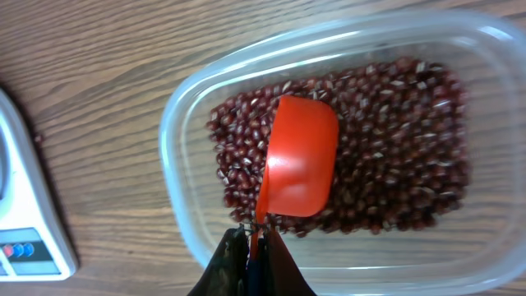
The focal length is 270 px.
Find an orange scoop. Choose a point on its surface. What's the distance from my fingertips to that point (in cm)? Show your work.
Where the fingertips would meet: pixel (260, 244), depth ≈ 9.5 cm
Orange scoop: pixel (304, 136), depth ≈ 12.7 cm
Ahead = object depth - fingertip depth = 12.7 - 9.5 = 3.2 cm
Right of the fingertips ≈ 2.1 cm
Down from the fingertips ≈ -4.0 cm
Distance = √(ahead² + right² + down²) = √(3.2² + 2.1² + (-4.0)²) = 5.5 cm
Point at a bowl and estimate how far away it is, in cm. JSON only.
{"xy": [459, 258], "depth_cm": 17.6}
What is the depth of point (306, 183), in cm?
12.5
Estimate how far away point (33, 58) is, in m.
0.230
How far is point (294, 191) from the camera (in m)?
0.125
